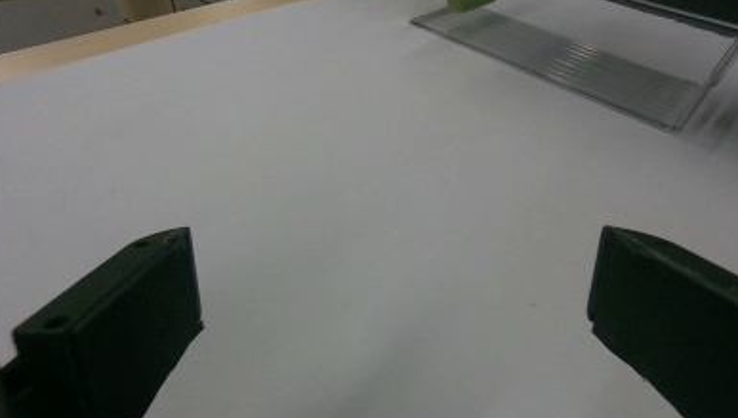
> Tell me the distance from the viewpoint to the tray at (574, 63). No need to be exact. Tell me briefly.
The depth at the tray at (574, 63) is 373 mm.
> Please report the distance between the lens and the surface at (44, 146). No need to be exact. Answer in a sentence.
The surface at (44, 146) appears at a camera distance of 241 mm.
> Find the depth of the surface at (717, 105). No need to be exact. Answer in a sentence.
As far as I can tell, the surface at (717, 105) is 344 mm from the camera.
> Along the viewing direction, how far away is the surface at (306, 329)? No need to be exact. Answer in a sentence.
The camera's distance to the surface at (306, 329) comes out to 178 mm.
